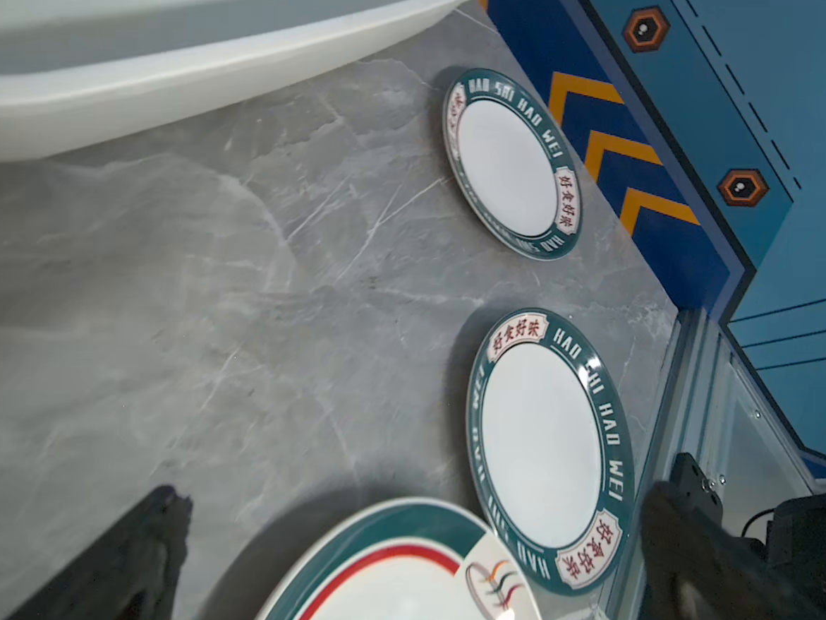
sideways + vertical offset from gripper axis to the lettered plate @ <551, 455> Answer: 108 mm right / 211 mm down
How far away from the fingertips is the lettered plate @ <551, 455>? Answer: 305 mm
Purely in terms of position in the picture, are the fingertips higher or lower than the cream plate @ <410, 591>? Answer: Higher
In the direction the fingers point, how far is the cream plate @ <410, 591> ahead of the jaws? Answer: 90 mm
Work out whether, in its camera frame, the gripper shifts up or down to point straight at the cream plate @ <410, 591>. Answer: Down
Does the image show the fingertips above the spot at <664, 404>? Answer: No
